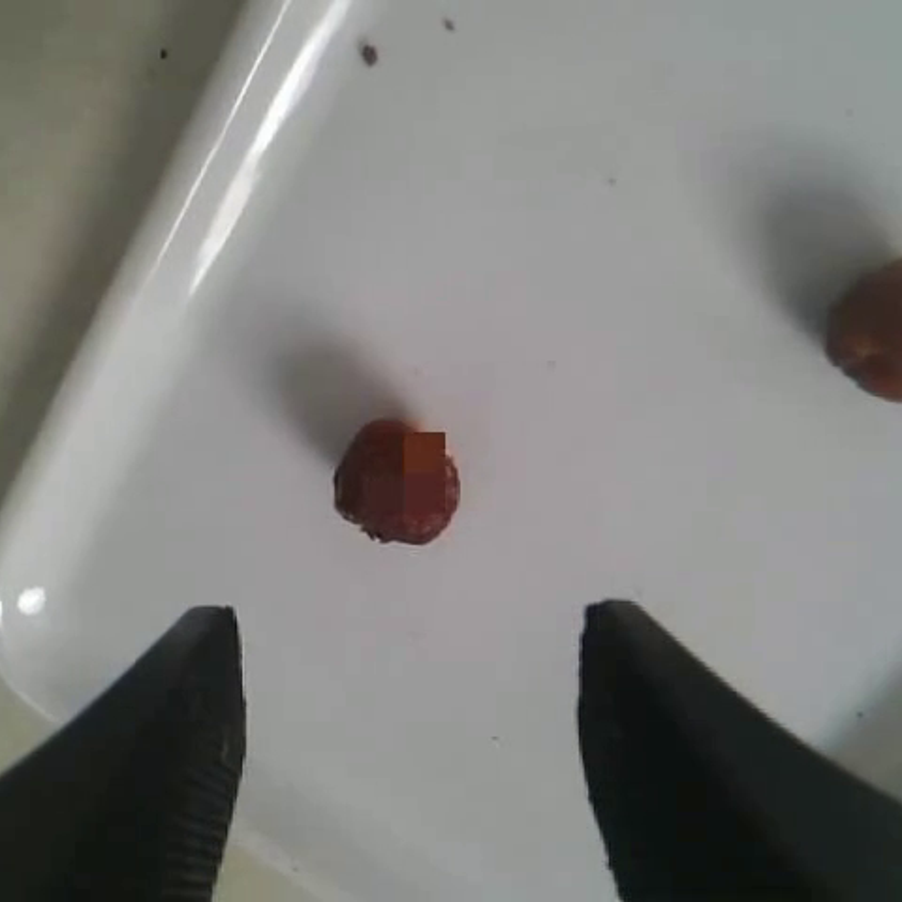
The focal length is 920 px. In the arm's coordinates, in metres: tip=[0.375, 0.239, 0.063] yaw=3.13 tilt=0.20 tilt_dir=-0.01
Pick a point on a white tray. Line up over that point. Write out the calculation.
White tray: at (562, 230)
Going straight down, the gripper lands at: (480, 452)
Offset right in the image ≈ 0.012 m
Offset up in the image ≈ 0.046 m
Image right, in the arm's axes = (cos(yaw), sin(yaw)) = (cos(3.13), sin(3.13)) = (-1.000, 0.012)
Image up, in the arm's axes = (-sin(yaw), cos(yaw)) = (-0.012, -1.000)
Move = offset right * image right + offset up * image up = 0.012 * (-1.000, 0.012) + 0.046 * (-0.012, -1.000) = (-0.013, -0.046) m
New position = tip + move = (0.375, 0.239) + (-0.013, -0.046) = (0.362, 0.193) m
Distance to move = sqrt((-0.013)^2 + (-0.046)^2) = 0.048 m
Lined up to begin with (within 0.02 m)? 0.048 >= 0.02, so no
